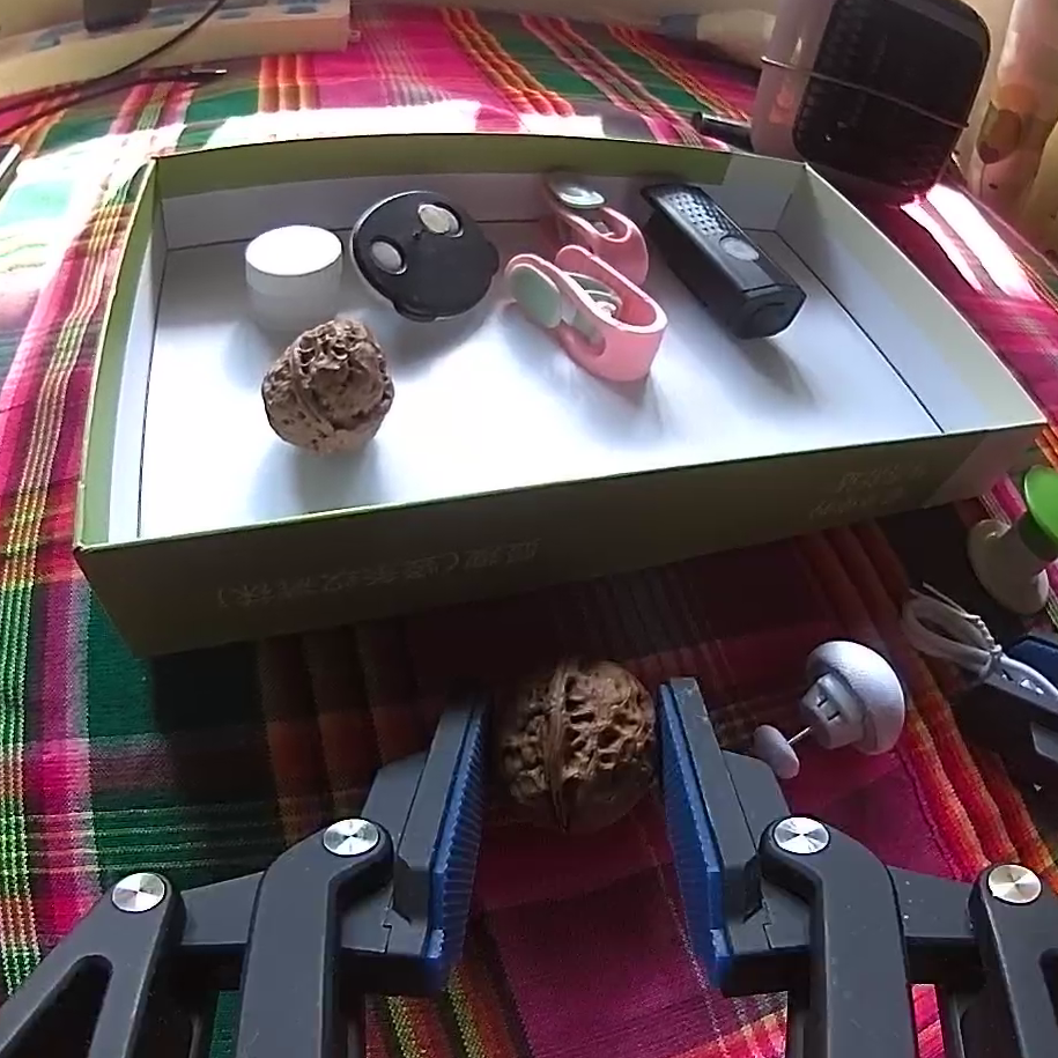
How far back from the lens is the green cardboard box? [mm] Answer in a sentence. The green cardboard box sits 134 mm from the camera.
Not the pixel distance, the real one: how far is the brown walnut seen at [574, 763] from the green cardboard box seen at [550, 544]? [mm] Answer in a sentence. Measured point to point, the brown walnut and the green cardboard box are 44 mm apart.
Would the brown walnut make it through a 10 mm-wide passage? No.
Camera-to-power strip range? [mm] Answer in a sentence. The power strip has a depth from the camera of 277 mm.
Please identify which of the white cap and the brown walnut is nearest the camera. Answer in a sentence. From the camera's viewpoint, the closer of the white cap and the brown walnut is the brown walnut.
What is the distance between the camera and the black round gadget? [mm] Answer in a sentence. From where the picture was taken, the black round gadget is about 186 mm away.
